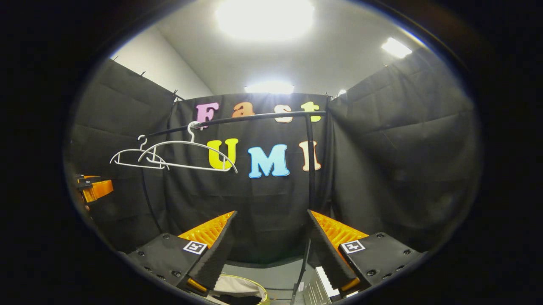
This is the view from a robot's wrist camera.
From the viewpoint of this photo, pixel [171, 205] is 3 feet away.
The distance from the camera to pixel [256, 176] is 3 feet.
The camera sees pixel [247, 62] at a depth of 6 feet.
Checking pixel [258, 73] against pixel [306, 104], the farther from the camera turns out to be pixel [258, 73].
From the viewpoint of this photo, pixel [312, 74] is 7 feet away.
